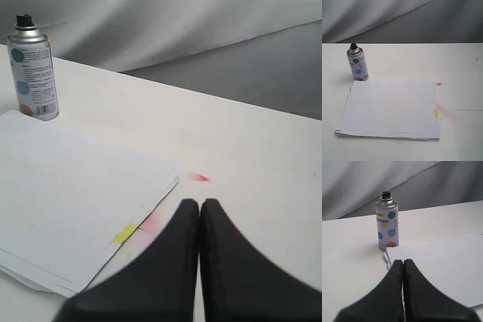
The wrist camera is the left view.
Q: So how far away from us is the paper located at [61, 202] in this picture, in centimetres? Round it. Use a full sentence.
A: Measured from the camera, the paper located at [61, 202] is 40 centimetres away.
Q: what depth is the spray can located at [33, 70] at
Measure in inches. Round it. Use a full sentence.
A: The estimated depth of the spray can located at [33, 70] from the camera is 22 inches.
